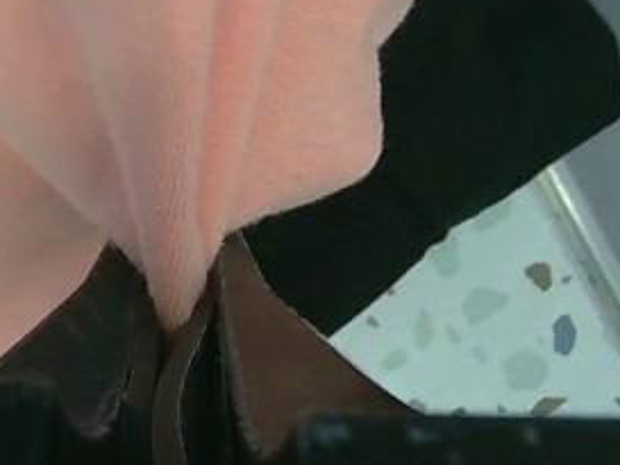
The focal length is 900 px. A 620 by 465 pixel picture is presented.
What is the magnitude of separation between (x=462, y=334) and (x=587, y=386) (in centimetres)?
6.6

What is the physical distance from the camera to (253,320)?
99 millimetres

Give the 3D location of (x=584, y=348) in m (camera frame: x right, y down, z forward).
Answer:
(0.112, 0.047, 0.393)

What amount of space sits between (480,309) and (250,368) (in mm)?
292

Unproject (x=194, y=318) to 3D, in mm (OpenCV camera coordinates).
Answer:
(-13, 9, 99)

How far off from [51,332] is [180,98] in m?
0.04

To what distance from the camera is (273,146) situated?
13.8 centimetres

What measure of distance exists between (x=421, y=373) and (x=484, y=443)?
325 millimetres

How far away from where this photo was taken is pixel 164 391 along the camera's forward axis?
0.269 ft

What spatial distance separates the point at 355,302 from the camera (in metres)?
0.32

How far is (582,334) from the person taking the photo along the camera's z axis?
393 mm

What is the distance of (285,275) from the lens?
30.6 centimetres

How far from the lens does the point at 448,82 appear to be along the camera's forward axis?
1.092 feet

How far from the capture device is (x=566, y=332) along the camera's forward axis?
0.39 m

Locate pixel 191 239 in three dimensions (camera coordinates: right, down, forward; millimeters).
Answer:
(-16, 1, 118)

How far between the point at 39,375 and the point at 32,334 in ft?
0.04

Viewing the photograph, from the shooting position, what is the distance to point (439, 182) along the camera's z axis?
1.078ft
